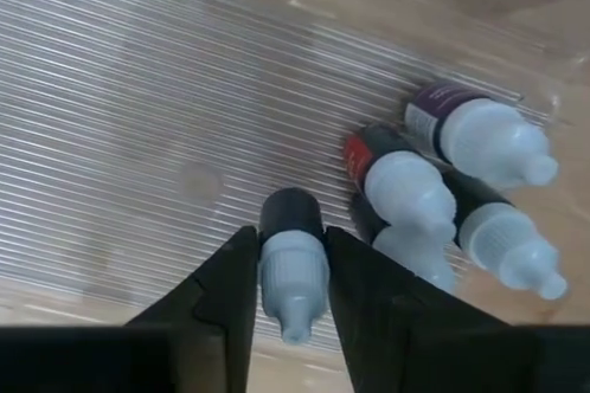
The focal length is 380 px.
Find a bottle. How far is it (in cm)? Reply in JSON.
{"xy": [480, 136], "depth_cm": 8.5}
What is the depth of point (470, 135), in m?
0.086
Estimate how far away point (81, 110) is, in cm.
11.8
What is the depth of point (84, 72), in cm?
11.3
